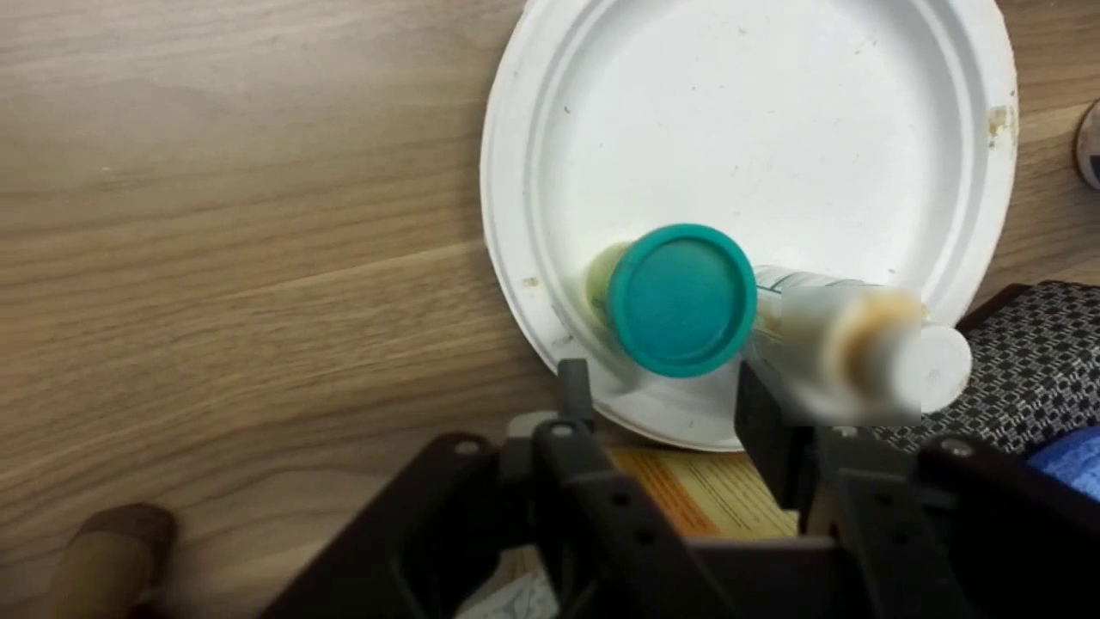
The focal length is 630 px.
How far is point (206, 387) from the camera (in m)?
0.23
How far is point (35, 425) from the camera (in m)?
0.23
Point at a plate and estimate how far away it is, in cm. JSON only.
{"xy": [796, 123], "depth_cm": 25.4}
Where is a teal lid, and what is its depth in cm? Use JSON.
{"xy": [681, 289], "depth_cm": 20.4}
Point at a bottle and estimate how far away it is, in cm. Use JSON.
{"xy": [849, 342], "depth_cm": 19.0}
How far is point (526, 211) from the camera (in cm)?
22.4
